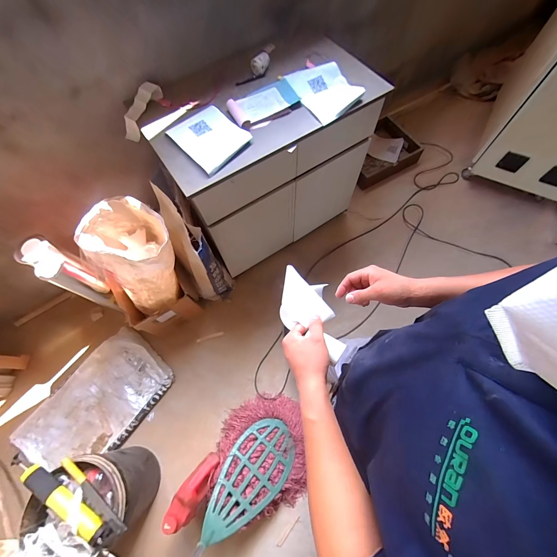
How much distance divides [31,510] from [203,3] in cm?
206.9

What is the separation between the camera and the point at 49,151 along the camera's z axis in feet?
3.510

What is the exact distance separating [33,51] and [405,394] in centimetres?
137.1

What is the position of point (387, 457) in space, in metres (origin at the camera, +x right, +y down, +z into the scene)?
(0.112, 0.184, 0.275)

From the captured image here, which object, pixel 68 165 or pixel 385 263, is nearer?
pixel 68 165

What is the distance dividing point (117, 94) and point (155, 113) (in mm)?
166

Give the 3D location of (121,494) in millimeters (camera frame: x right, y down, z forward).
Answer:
(-564, 776, 962)

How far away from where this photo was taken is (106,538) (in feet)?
2.844

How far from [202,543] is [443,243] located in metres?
2.013

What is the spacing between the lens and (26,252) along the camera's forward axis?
1.036m

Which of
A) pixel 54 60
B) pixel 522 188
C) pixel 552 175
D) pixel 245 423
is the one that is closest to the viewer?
pixel 54 60

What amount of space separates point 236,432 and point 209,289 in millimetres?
720

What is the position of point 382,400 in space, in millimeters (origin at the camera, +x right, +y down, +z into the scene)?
(127, 149, 327)

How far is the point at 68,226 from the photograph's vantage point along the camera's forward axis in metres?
1.277

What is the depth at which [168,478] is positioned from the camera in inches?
50.47

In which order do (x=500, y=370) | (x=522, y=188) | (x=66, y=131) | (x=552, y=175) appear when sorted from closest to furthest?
(x=500, y=370), (x=66, y=131), (x=552, y=175), (x=522, y=188)

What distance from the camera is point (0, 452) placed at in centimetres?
136.0

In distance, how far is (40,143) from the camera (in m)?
1.039

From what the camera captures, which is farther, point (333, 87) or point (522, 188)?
point (522, 188)

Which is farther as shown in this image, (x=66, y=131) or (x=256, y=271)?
(x=256, y=271)

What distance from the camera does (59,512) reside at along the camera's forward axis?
87.9 centimetres

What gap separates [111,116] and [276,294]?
1.207 m

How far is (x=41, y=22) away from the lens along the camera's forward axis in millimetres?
813
